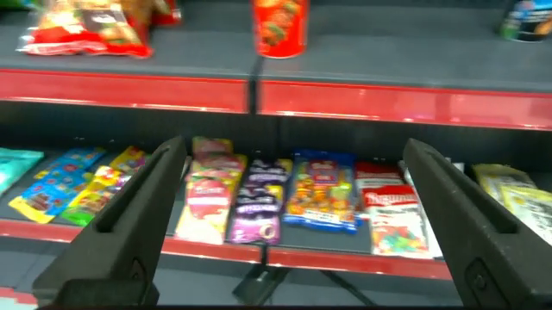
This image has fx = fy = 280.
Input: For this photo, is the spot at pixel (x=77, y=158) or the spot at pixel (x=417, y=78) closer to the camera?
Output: The spot at pixel (x=417, y=78) is closer to the camera.
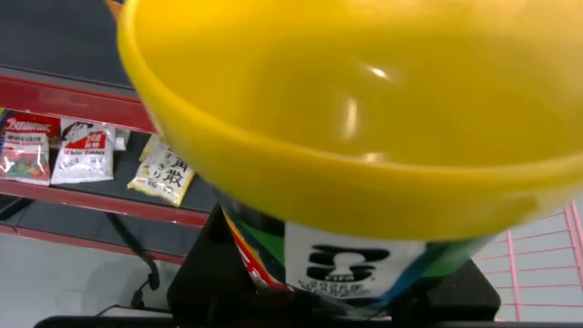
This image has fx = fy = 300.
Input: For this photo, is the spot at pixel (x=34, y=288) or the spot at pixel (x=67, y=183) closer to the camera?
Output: The spot at pixel (x=67, y=183) is closer to the camera.
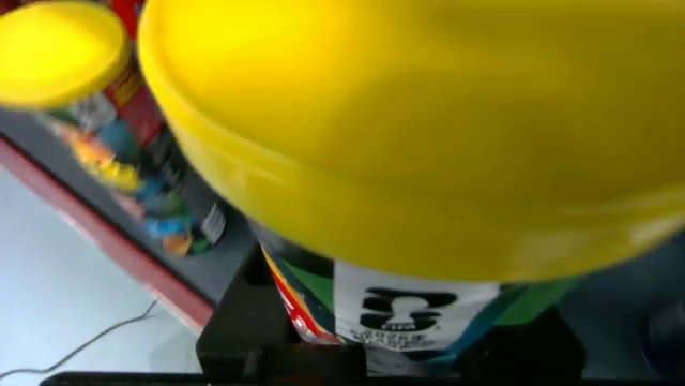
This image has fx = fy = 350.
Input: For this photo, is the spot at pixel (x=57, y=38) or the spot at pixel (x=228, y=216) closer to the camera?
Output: The spot at pixel (x=57, y=38) is closer to the camera.
